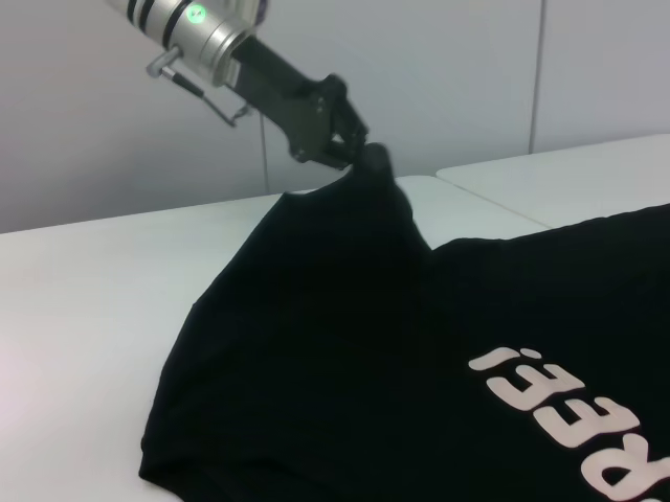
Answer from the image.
Quick check: how far is the white table at pixel [85, 315] from pixel [120, 29]?
Answer: ~15.0 inches
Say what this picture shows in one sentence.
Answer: A robot gripper is lifting part of a black cloth with pale lettering from a white tabletop.
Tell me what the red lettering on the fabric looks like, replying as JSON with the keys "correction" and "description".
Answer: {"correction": "The lettering is not red; it is a pale, pinkish white.", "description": "Thick, rounded letters on black fabric, partly cut off by the edge of the photo."}
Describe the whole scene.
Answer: A robot arm with a dark gripper reaches in from the upper left and holds up part of a black piece of fabric. The fabric is spread over a white surface and has pale lettering on its right side. Behind it is a plain, pale wall with vertical seams.
Is the white table at pixel [85, 315] nearer to the camera than pixel [640, 191], or the other way round?
Answer: The white table at pixel [85, 315]
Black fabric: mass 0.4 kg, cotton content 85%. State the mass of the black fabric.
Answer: 0.4 kg
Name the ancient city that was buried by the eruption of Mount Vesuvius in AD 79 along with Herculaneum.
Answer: Pompeii
